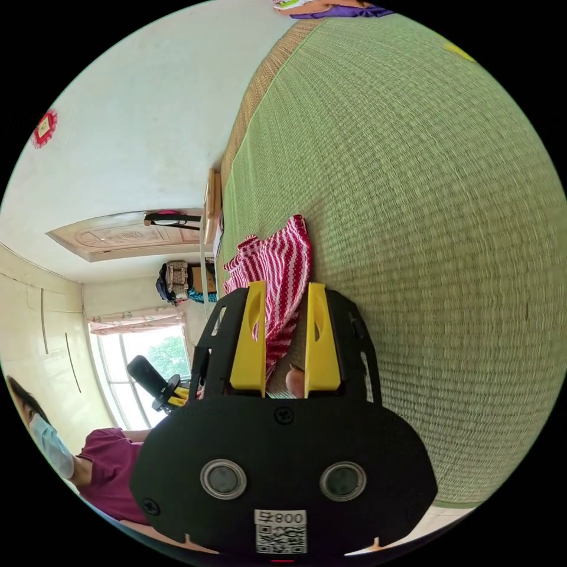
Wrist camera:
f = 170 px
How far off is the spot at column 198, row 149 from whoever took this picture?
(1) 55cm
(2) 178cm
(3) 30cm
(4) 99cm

1

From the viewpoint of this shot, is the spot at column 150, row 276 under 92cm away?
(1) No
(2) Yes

1

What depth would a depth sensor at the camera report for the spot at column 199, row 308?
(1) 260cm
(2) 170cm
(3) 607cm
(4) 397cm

1

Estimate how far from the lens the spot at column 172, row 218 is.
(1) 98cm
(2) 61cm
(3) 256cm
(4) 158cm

1

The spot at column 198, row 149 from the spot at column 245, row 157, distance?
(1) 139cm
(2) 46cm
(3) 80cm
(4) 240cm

2

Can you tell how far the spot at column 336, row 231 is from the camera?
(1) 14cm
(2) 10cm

1

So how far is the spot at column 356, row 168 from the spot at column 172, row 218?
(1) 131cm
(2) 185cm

1

